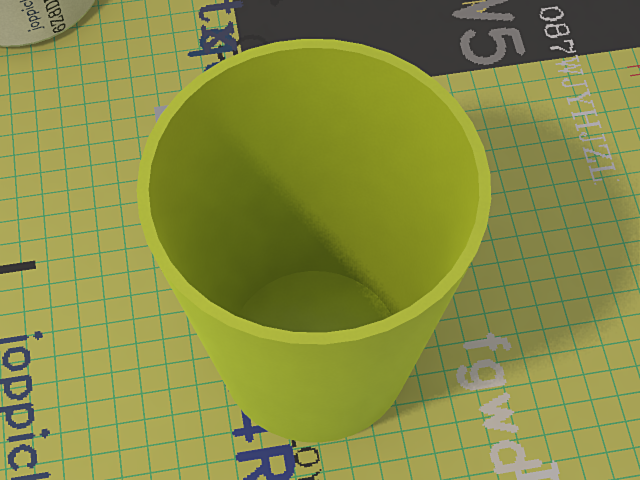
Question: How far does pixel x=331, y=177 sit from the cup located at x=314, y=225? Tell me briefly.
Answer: Around 1.0 inches, point to point.

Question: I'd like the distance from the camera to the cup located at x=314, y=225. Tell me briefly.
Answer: I'd say 15.5 inches.

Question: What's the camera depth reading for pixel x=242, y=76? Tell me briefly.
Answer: Pixel x=242, y=76 sits about 13.0 inches away.

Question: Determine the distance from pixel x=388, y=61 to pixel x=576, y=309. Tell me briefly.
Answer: 5.2 inches

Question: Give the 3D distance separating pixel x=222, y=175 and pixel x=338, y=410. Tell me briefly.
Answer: I'd say 3.0 inches.

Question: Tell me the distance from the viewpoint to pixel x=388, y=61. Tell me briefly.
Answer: Somewhere near 12.8 inches.

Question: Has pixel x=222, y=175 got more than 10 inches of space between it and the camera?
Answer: Yes

